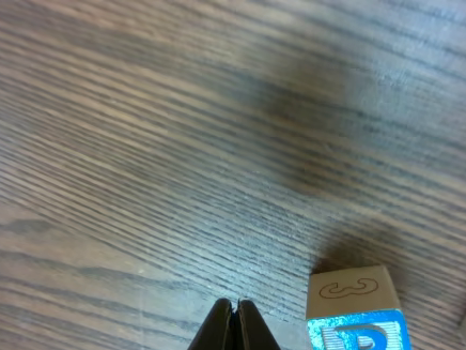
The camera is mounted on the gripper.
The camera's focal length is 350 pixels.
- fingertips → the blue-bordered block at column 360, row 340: 4.0cm
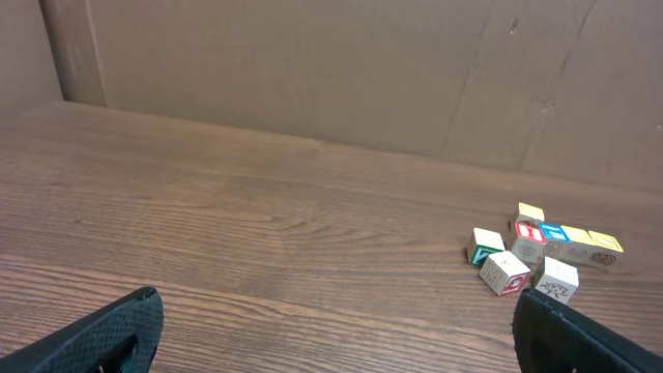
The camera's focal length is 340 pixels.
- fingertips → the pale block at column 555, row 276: 32.8cm
